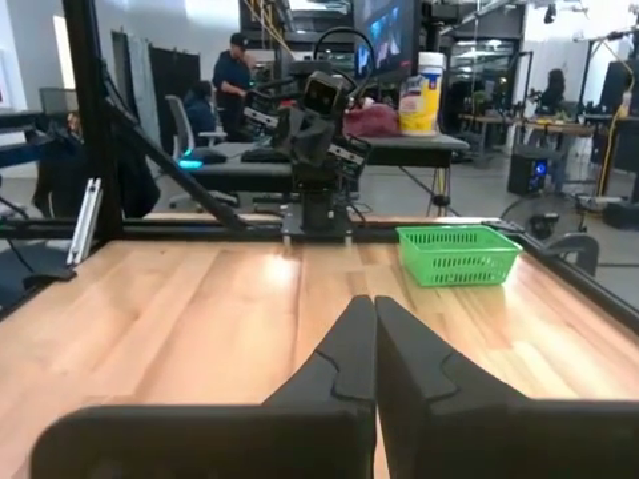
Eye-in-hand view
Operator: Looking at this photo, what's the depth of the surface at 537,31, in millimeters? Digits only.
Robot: 5275
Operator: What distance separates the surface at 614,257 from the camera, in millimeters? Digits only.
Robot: 3133
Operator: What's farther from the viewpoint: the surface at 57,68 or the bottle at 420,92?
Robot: surface at 57,68
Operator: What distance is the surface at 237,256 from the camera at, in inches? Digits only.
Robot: 27
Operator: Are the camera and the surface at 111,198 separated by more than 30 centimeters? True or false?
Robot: true
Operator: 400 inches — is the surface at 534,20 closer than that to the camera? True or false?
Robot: true
